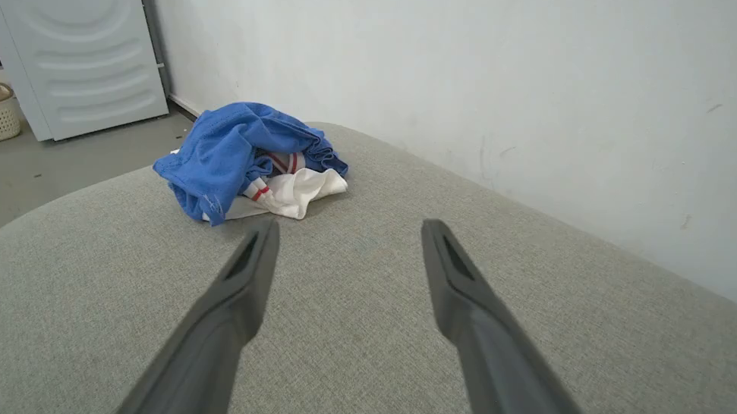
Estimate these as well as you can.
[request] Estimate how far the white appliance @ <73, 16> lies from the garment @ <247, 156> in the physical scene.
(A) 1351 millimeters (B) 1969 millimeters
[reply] A
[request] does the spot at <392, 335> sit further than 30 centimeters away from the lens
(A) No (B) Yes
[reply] A
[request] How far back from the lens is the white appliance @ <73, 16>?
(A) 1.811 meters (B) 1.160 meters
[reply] B
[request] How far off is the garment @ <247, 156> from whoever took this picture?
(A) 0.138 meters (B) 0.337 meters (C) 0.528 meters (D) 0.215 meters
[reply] B
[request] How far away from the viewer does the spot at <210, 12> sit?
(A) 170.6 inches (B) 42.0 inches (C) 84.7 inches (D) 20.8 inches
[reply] B
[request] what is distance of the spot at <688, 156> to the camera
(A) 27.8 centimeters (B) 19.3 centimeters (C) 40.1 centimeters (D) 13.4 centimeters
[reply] C
